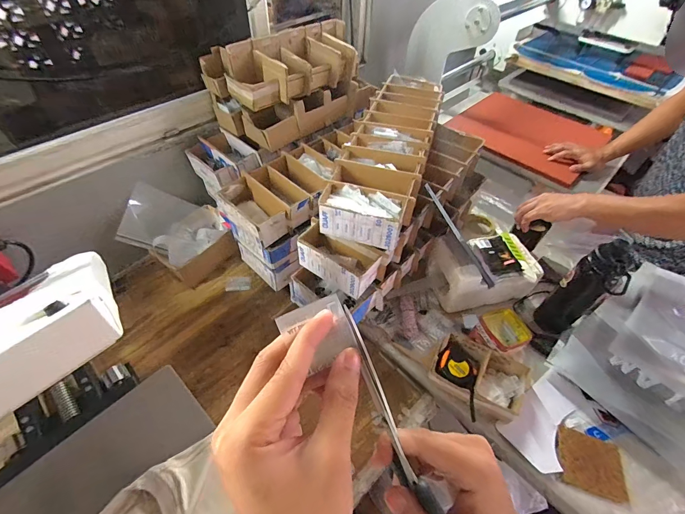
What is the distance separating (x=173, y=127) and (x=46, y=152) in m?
0.268

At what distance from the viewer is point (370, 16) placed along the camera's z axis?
1.124 m

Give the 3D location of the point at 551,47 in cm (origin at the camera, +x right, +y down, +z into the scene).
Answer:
(90.1, -90.1, 146.1)

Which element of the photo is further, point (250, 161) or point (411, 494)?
point (250, 161)

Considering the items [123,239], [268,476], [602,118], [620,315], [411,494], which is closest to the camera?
[268,476]

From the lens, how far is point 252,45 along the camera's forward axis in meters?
0.785

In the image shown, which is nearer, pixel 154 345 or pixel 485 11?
pixel 154 345

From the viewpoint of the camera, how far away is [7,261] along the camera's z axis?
2.188 ft

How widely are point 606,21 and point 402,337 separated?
1419 mm

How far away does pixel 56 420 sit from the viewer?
2.075 ft

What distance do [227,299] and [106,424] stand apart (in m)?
0.403

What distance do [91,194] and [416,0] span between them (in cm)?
123.3

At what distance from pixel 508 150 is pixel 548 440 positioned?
3.031ft

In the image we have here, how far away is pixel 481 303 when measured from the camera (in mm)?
812

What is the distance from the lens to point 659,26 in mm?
1162

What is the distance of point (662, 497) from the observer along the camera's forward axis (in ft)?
2.013

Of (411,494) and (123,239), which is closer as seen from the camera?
(411,494)

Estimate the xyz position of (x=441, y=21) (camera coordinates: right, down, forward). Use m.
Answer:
(0.331, -0.788, 1.133)

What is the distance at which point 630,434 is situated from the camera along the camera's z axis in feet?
2.157

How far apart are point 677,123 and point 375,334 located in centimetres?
98.6

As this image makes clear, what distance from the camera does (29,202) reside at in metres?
0.714

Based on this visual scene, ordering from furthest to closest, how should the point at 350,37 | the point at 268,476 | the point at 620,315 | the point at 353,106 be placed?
the point at 350,37 → the point at 353,106 → the point at 620,315 → the point at 268,476

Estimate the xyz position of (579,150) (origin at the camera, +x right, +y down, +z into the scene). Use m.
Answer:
(0.721, -0.324, 1.034)
